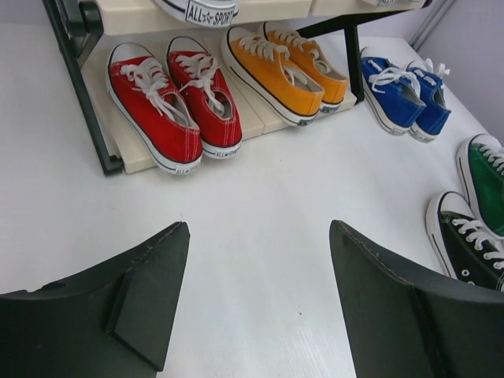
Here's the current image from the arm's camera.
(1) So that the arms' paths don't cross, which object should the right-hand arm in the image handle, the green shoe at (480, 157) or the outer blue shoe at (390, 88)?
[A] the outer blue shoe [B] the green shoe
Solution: B
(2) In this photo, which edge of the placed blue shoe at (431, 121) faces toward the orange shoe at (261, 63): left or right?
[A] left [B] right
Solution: A
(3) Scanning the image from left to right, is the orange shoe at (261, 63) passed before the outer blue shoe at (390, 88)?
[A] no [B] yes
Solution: B
